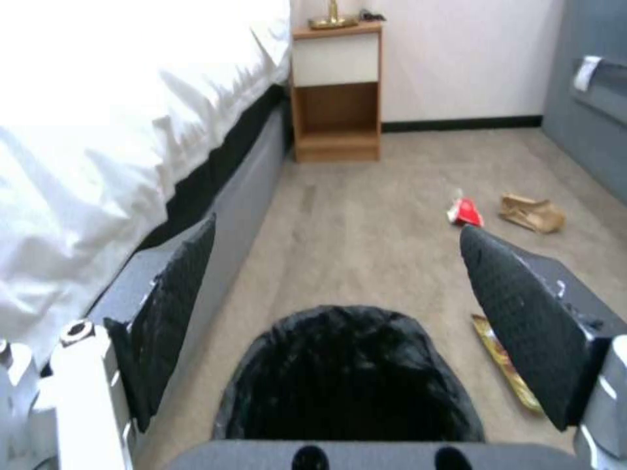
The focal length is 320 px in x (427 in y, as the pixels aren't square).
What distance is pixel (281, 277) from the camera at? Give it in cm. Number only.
92.1

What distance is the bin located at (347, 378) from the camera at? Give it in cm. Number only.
42.7

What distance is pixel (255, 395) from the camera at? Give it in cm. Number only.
37.1

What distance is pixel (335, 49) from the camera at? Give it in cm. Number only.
132.1

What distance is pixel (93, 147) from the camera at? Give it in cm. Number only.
39.0

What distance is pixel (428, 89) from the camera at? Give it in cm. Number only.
163.0

